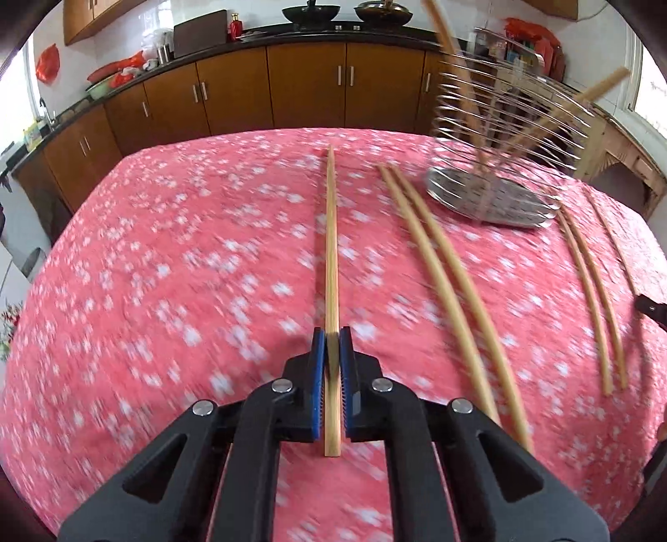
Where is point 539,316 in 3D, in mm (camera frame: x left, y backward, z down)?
(-138, -129, 30)

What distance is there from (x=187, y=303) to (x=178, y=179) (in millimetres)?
160

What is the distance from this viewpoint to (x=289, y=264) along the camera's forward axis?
0.154 metres

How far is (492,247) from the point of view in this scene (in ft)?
0.543

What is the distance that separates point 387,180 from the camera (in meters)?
0.205

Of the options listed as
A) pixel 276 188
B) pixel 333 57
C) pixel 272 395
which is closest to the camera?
pixel 272 395

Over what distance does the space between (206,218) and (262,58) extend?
116.3 centimetres

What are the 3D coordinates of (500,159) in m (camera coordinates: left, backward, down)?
(-0.144, -0.173, -0.096)

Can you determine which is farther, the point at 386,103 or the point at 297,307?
the point at 386,103

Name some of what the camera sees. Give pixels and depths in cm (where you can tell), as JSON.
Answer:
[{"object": "pink flowered tablecloth", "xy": [187, 271], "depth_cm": 15.0}, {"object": "wire utensil holder", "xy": [492, 195]}, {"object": "wooden chopstick", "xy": [331, 233], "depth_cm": 16.3}]

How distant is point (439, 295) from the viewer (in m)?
0.141

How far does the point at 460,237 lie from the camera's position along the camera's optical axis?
0.170 metres

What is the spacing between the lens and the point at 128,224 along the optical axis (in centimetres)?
18.1

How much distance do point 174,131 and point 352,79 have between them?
100.3 centimetres

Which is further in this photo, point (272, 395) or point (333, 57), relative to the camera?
point (333, 57)

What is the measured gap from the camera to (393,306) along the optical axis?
0.450ft

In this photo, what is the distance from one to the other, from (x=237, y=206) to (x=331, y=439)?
0.566 ft

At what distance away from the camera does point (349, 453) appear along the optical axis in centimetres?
9.1
